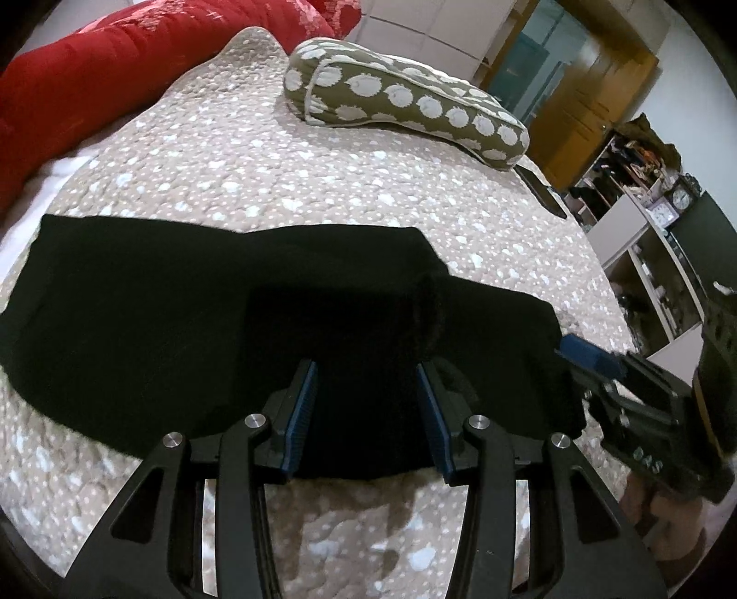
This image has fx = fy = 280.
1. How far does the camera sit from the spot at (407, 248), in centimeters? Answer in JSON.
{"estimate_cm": 18.2}
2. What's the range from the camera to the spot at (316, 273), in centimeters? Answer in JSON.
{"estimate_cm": 14.5}
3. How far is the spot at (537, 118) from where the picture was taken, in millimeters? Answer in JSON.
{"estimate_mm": 2302}
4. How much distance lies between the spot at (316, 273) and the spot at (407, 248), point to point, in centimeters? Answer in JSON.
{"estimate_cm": 6.8}
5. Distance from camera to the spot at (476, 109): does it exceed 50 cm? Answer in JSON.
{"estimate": false}
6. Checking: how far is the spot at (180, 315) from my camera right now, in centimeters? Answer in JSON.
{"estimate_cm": 12.0}
